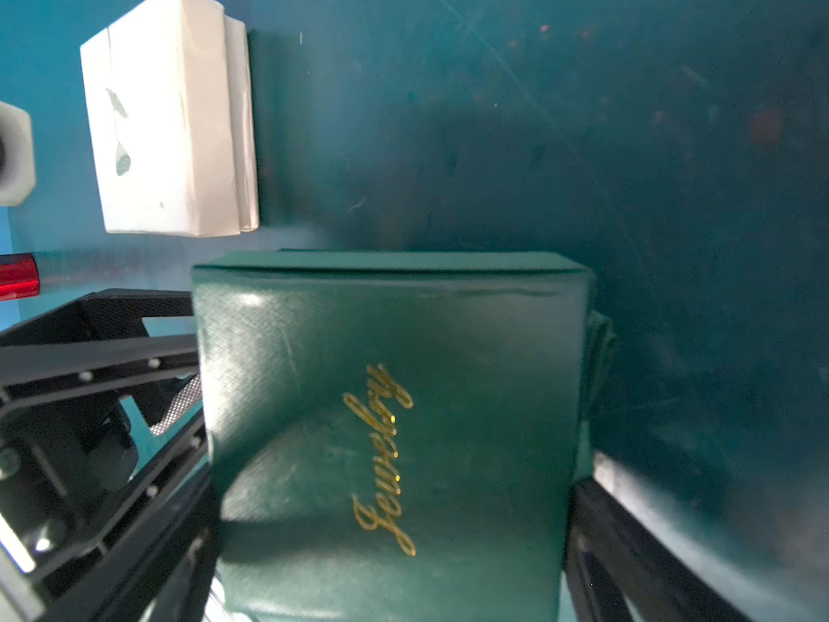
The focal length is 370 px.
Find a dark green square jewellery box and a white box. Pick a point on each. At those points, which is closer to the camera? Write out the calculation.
Dark green square jewellery box: pixel (396, 385), depth ≈ 7.4 cm
White box: pixel (168, 63), depth ≈ 14.1 cm
Depths: 7.4 < 14.1
Answer: dark green square jewellery box
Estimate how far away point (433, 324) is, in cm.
7.1
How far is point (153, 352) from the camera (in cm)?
11.3
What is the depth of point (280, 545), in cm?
8.2
